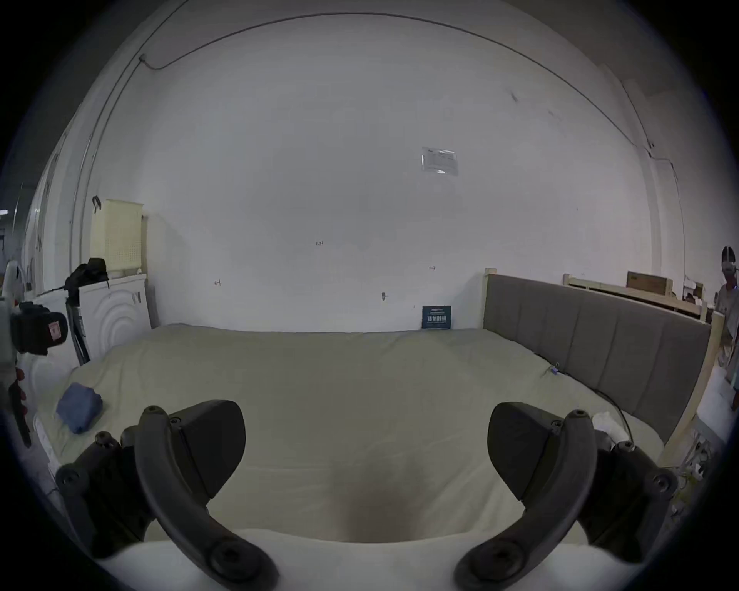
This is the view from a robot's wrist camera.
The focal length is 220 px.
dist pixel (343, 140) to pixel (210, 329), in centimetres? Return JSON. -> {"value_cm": 131.7}
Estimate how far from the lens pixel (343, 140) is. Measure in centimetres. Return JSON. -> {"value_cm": 101.5}
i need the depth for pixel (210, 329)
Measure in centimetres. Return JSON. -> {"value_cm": 104.4}
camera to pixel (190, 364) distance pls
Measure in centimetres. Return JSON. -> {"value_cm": 62.6}
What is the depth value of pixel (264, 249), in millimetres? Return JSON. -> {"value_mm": 1085}
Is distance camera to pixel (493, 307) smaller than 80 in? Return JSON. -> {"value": true}
